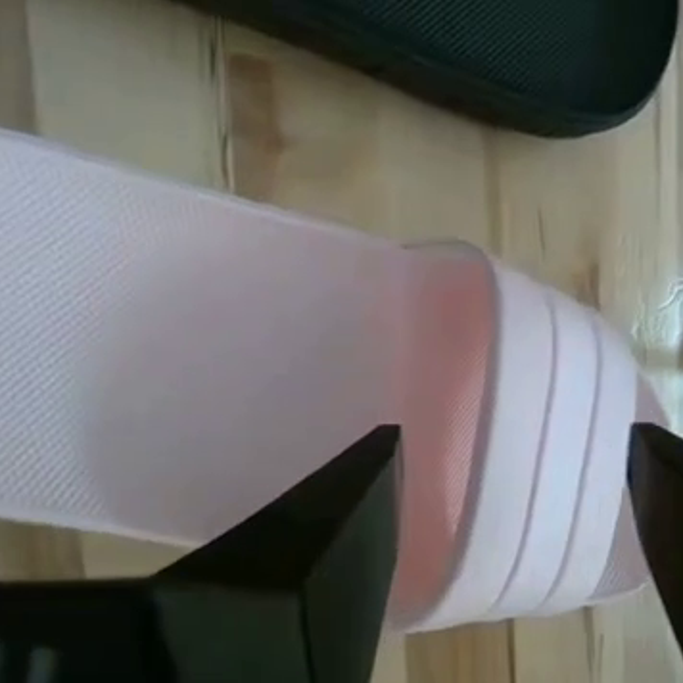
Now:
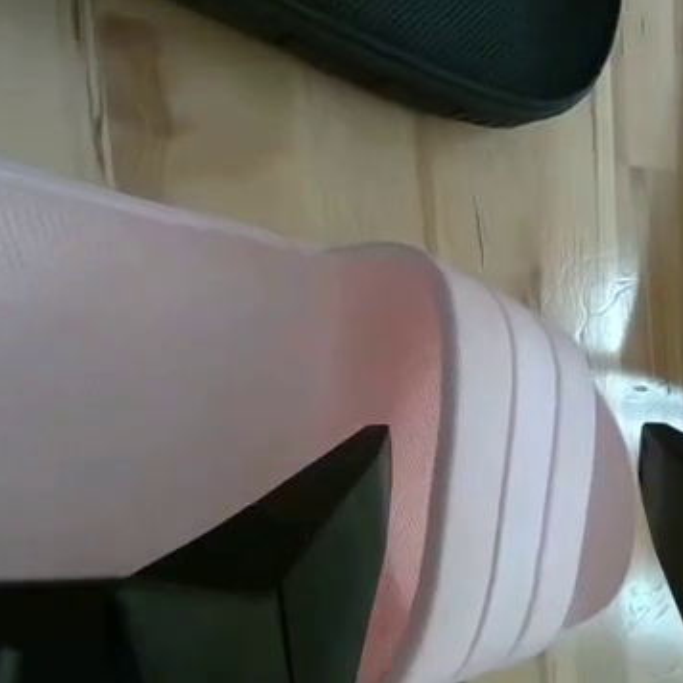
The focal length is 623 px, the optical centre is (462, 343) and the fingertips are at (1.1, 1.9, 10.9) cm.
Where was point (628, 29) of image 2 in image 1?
out of view
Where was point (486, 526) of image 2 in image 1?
[517, 505]
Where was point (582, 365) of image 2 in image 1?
[627, 363]
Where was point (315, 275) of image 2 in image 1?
[389, 268]
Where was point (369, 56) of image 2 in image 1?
[443, 82]
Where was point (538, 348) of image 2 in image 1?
[580, 345]
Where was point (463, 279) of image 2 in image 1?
[515, 276]
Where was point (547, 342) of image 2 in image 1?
[592, 339]
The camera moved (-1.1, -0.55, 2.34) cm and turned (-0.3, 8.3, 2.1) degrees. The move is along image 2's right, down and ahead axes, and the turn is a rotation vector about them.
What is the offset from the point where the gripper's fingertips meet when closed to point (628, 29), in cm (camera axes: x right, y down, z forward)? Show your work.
Same point in image 1: out of view, so can't triangulate
Depth by eye ≈ 24.4 cm
Right of the camera = (x - centre x) × depth / focal length = (628 - 462) × 24.4 / 623 = 6.5 cm
Down from the camera = (y - centre y) × depth / focal length = (29 - 343) × 24.4 / 623 = -12.3 cm
Offset = (right, down, depth) - fingertips = (6.5, -12.3, 24.4) - (1.1, 1.9, 10.9) = (5.4, -14.2, 13.5) cm
Between the fingers? no
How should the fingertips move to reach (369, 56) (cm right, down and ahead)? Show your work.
Same point in image 1: (443, 82)
Lens distortion: small
Without the rotation = (443, 82) rotated by (0.3, -8.3, -2.1) degrees = (342, 76)
Parallax in x = 342 - 369 = -27 px
Pixels from centre = 342 - 462 = -120 px
Depth = (focal length × move right - pixels from centre × move ahead) / parallax = (623 × (-1.1) - (-120) × 2.34) / (-27) = (-685.3 - (-280.8)) / (-27) = -404.5 / (-27) = 15.0 cm
Right of the camera = (x - centre x) × depth / focal length = (369 - 462) × 15.0 / 623 = -2.2 cm
Down from the camera = (y - centre y) × depth / focal length = (56 - 343) × 15.0 / 623 = -6.9 cm
Offset = (right, down, depth) - fingertips = (-2.2, -6.9, 15.0) - (1.1, 1.9, 10.9) = (-3.3, -8.8, 4.1) cm
Between the fingers? no
